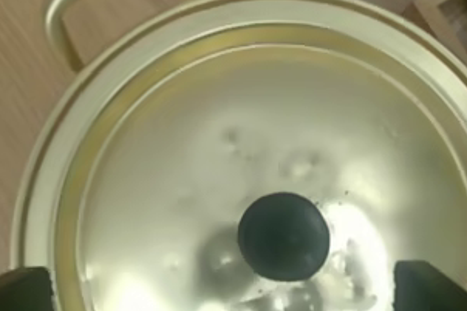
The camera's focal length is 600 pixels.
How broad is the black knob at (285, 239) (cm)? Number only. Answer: 2.6
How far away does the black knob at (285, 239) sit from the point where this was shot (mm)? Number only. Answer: 170
